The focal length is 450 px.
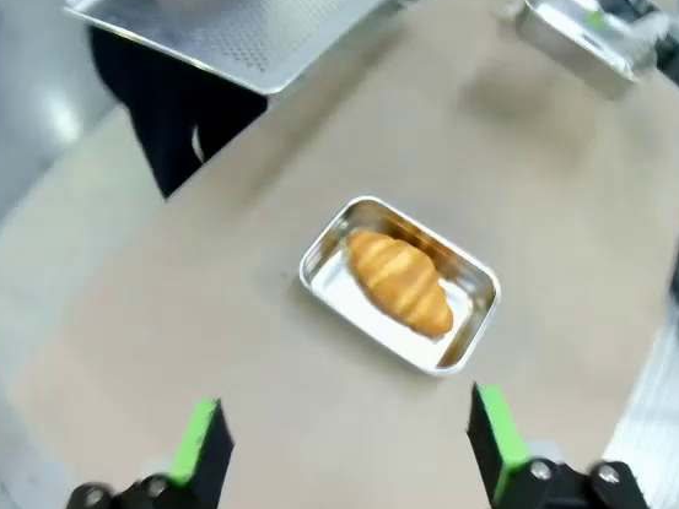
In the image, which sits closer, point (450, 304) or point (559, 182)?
point (450, 304)

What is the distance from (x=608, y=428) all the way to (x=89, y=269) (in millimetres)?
1553

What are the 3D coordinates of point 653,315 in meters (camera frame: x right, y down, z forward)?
(0.430, 0.079, 0.499)

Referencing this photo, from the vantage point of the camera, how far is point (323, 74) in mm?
605

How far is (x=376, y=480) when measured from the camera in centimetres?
39.4

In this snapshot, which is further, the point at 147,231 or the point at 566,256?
the point at 566,256

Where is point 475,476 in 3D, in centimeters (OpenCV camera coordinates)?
(14.0, 22.6, 40.2)

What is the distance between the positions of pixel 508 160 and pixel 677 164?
379 millimetres

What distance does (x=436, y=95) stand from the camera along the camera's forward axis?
0.61 meters

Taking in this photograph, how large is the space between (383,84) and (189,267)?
372mm

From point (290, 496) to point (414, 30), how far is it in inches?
27.23

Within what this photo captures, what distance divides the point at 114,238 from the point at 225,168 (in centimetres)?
114.4

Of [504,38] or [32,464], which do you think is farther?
[32,464]

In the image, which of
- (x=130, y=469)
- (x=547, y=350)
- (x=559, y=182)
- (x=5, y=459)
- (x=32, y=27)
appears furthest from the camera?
(x=32, y=27)

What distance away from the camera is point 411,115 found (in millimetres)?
587

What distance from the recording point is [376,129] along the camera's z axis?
571mm

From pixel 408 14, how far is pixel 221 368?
2.089 ft

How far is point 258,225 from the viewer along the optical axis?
497 millimetres

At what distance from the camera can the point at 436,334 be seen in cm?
45.1

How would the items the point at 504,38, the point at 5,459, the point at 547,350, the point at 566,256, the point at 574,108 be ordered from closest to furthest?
the point at 547,350 < the point at 566,256 < the point at 574,108 < the point at 504,38 < the point at 5,459

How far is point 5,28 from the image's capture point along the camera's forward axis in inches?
75.06

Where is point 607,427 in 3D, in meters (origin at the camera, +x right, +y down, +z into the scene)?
(0.317, 0.201, 0.431)

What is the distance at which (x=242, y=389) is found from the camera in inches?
16.60
